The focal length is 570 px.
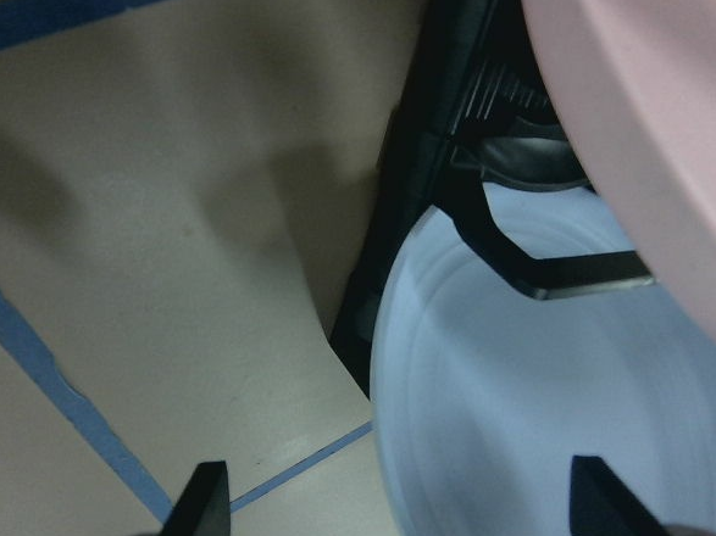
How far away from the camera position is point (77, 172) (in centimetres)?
15.7

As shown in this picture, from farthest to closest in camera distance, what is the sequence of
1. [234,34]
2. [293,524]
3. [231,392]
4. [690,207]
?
[293,524]
[231,392]
[234,34]
[690,207]

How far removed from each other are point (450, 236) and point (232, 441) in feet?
0.445

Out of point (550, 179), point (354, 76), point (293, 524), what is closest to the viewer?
point (354, 76)

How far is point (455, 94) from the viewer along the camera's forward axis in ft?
0.614

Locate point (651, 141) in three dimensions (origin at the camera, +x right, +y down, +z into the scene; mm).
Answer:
(47, -20, 91)

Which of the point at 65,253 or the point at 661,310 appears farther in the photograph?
the point at 661,310

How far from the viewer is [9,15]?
0.424ft

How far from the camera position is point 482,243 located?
7.11 inches

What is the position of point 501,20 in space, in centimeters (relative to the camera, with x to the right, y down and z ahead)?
(4.4, -7.6, 17.4)

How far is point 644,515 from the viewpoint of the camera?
4.54 inches

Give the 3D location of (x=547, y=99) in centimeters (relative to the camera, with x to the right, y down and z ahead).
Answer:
(7.3, -6.5, 21.9)

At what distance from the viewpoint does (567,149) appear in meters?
0.224

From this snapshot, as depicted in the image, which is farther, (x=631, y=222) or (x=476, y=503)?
(x=476, y=503)

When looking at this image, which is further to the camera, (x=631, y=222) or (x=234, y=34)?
(x=234, y=34)

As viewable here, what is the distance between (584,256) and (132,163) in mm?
145

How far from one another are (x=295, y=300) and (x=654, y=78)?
146 millimetres

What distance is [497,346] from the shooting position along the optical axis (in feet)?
0.732

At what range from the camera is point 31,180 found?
152 millimetres

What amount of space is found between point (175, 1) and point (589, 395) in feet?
0.688

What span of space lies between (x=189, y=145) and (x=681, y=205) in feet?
0.431

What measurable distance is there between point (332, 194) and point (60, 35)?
0.324 feet

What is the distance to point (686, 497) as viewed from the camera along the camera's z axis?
236 mm
